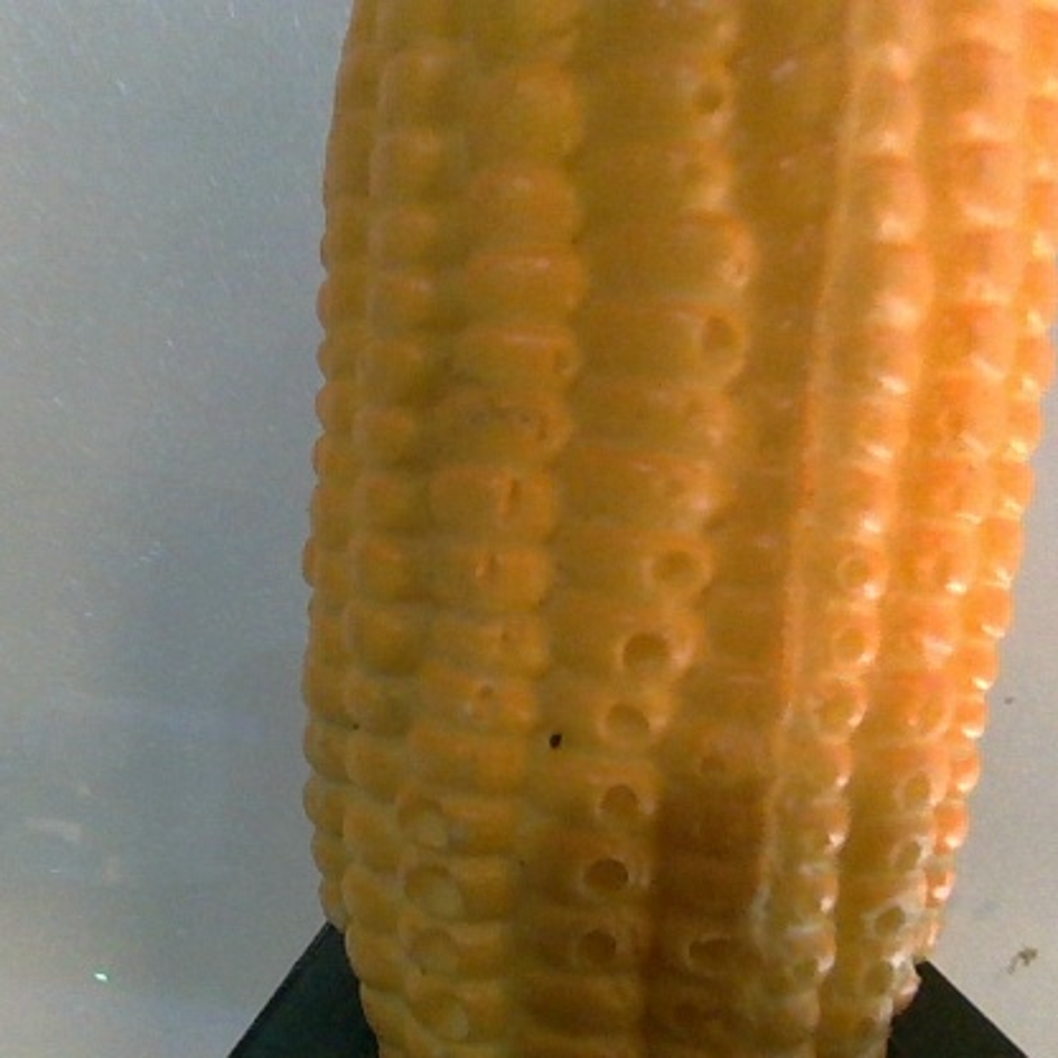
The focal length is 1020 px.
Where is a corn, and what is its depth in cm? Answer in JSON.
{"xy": [687, 306], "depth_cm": 5.6}
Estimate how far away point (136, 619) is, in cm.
14.9
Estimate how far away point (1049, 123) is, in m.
0.062
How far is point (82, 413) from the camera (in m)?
0.147
